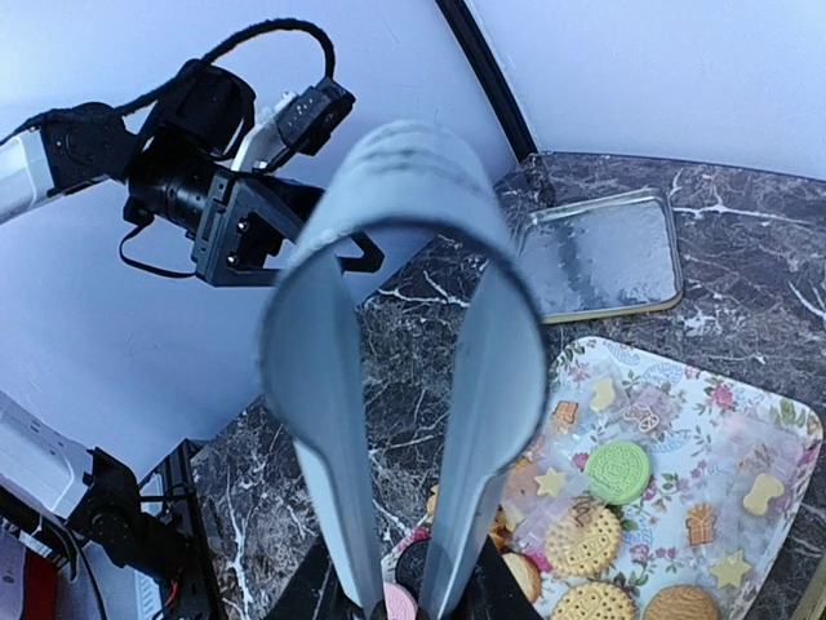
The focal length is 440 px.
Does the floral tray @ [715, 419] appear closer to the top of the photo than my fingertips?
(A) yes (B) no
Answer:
A
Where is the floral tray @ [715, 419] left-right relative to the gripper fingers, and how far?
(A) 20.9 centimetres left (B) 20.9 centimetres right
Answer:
B
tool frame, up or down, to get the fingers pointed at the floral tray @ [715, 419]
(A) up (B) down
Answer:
B
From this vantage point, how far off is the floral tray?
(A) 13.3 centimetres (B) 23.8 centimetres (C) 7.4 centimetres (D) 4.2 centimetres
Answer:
B
